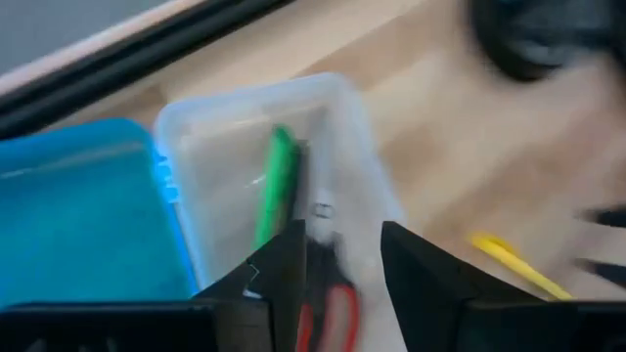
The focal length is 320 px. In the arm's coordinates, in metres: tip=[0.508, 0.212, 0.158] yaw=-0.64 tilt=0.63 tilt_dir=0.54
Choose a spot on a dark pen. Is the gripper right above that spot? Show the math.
Dark pen: pixel (301, 169)
Where the gripper would land: (282, 244)
Gap right in the image ≈ 0.010 m
Gap up in the image ≈ 0.054 m
Image right, in the arm's axes = (cos(yaw), sin(yaw)) = (cos(-0.64), sin(-0.64)) = (0.802, -0.597)
Image up, in the arm's axes = (-sin(yaw), cos(yaw)) = (0.597, 0.802)
Move = gap right · image right + gap up · image up = 0.010 · (0.802, -0.597) + 0.054 · (0.597, 0.802) = (0.040, 0.037) m
New position = tip + move = (0.508, 0.212) + (0.040, 0.037) = (0.548, 0.249) m
Length of the move = √(0.040² + 0.037²) = 0.054 m
Lined up (within 0.02 m)? 0.054 ≥ 0.02, so no
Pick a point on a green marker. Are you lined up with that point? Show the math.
Green marker: pixel (275, 186)
Where the gripper would land: (282, 244)
Gap right in the image ≈ -0.009 m
Gap up in the image ≈ 0.039 m
Image right, in the arm's axes = (cos(yaw), sin(yaw)) = (cos(-0.64), sin(-0.64)) = (0.802, -0.597)
Image up, in the arm's axes = (-sin(yaw), cos(yaw)) = (0.597, 0.802)
Move = gap right · image right + gap up · image up = -0.009 · (0.802, -0.597) + 0.039 · (0.597, 0.802) = (0.016, 0.037) m
New position = tip + move = (0.508, 0.212) + (0.016, 0.037) = (0.524, 0.249) m
Length of the move = √(0.016² + 0.037²) = 0.040 m
Lined up (within 0.02 m)? 0.040 ≥ 0.02, so no
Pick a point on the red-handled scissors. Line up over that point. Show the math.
Red-handled scissors: pixel (328, 315)
Where the gripper would land: (282, 244)
Gap right in the image ≈ 0.031 m
Gap up in the image ≈ -0.049 m
Image right, in the arm's axes = (cos(yaw), sin(yaw)) = (cos(-0.64), sin(-0.64)) = (0.802, -0.597)
Image up, in the arm's axes = (-sin(yaw), cos(yaw)) = (0.597, 0.802)
Move = gap right · image right + gap up · image up = 0.031 · (0.802, -0.597) + (-0.049) · (0.597, 0.802) = (-0.004, -0.058) m
New position = tip + move = (0.508, 0.212) + (-0.004, -0.058) = (0.504, 0.154) m
Length of the move = √((-0.004)² + (-0.058)²) = 0.058 m
Lined up before the move (within 0.02 m)? 0.058 ≥ 0.02, so no
